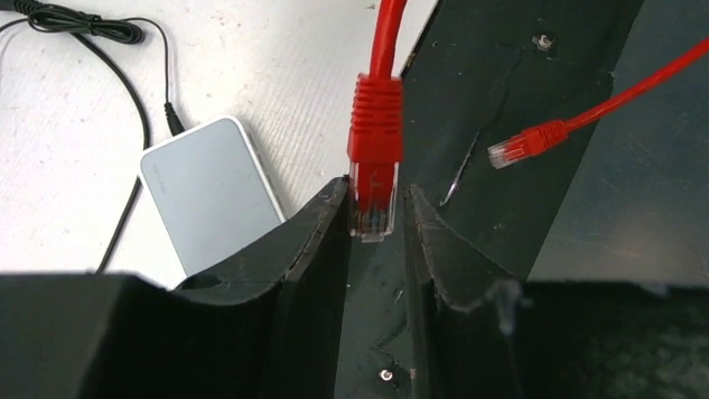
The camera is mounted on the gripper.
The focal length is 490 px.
(1) What's the real length of the red plug at x=375, y=136, longest dimension? Use a full sentence.
Solution: The longest side of the red plug at x=375, y=136 is approximately 4.3 centimetres.
(2) What's the distance from my viewpoint to the red plug at x=375, y=136? Use a full sentence.
Solution: The distance from the camera to the red plug at x=375, y=136 comes out to 12.2 centimetres.
(3) How wide must the gripper open to fit around the red plug at x=375, y=136? Use a full sentence.
Solution: The real-world width of the red plug at x=375, y=136 is close to 1.3 centimetres.
